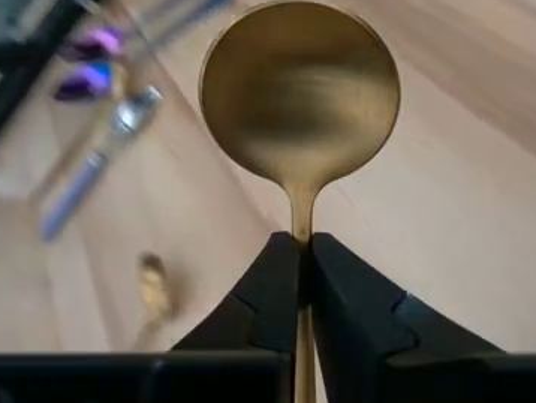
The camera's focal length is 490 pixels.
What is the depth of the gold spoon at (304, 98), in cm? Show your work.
Real size ≈ 4.1 cm
Endpoints: (241, 16), (358, 168)
Size in pixels = √((358 − 241)² + (168 − 16)²) = 192 px
Distance from the camera = focal length × real size ÷ size in pixels = 490 × 4.1 ÷ 192 = 10.5 cm
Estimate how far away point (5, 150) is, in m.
0.554
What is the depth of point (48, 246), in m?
0.411
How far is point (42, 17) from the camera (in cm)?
58.3
